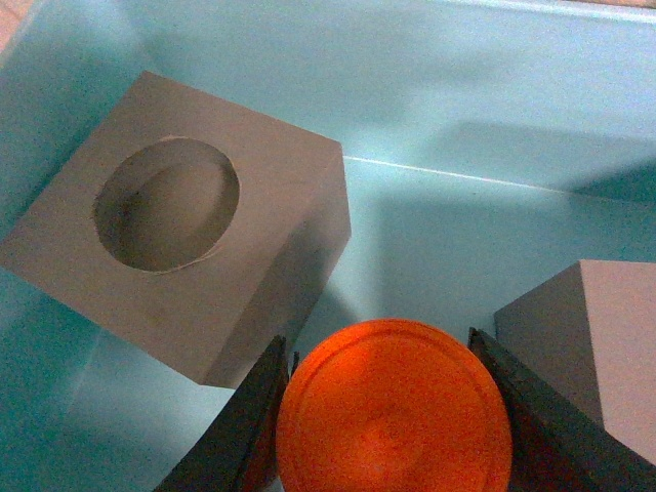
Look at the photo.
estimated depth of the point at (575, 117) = 6.6 in
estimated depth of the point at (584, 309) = 4.6 in
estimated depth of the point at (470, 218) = 8.4 in
